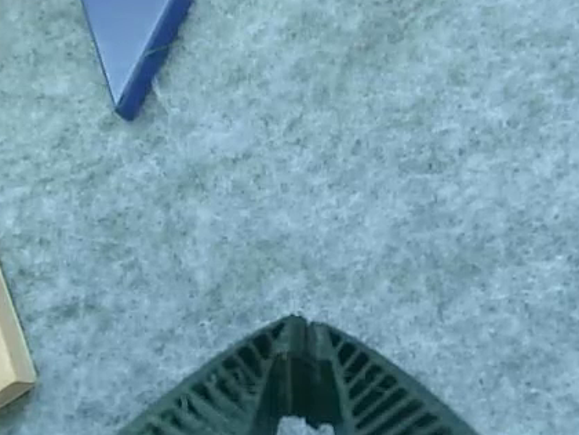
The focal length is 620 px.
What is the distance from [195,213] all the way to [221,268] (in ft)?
0.06

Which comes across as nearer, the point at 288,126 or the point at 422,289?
the point at 422,289

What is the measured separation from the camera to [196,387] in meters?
0.11

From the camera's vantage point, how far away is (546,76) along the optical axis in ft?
0.52

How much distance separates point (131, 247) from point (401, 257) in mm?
77

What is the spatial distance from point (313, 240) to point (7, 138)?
11.1 centimetres

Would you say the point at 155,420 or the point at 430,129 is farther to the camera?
the point at 430,129

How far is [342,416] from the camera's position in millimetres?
99

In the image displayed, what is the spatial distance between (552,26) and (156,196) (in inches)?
4.69

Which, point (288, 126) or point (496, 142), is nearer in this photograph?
point (496, 142)

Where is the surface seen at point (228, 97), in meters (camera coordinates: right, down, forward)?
(-0.018, -0.036, 0.187)

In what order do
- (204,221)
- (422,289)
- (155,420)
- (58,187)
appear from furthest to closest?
(58,187) → (204,221) → (422,289) → (155,420)

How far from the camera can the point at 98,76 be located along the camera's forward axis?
0.21 meters

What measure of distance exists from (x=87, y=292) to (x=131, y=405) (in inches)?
1.38

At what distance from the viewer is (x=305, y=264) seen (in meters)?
0.16

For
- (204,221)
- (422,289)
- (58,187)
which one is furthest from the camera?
(58,187)

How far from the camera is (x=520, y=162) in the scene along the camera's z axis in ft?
0.50

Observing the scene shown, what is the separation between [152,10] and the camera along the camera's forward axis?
0.19m

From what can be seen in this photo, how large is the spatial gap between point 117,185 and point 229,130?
37 millimetres

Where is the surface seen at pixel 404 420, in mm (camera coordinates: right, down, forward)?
(18, 32, 96)

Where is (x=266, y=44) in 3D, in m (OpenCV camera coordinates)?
(-0.007, -0.052, 0.188)

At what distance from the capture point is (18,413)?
17.6cm

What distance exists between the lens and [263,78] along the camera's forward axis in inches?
7.28
